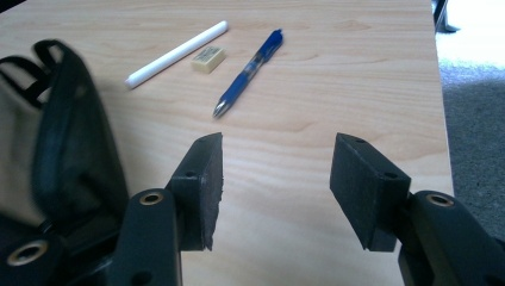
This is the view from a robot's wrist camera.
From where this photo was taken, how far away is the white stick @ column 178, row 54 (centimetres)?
29.8 cm.
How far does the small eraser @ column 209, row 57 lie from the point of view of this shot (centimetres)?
Approximately 27.2 cm.
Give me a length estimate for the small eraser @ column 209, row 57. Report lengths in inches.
Looks like 1.4 in.
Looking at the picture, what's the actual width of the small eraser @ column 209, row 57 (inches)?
Just about 0.9 in.
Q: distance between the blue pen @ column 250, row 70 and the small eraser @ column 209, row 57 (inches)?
Approximately 2.1 in.
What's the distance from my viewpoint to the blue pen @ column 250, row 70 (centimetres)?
Roughly 25.2 cm from the viewpoint.
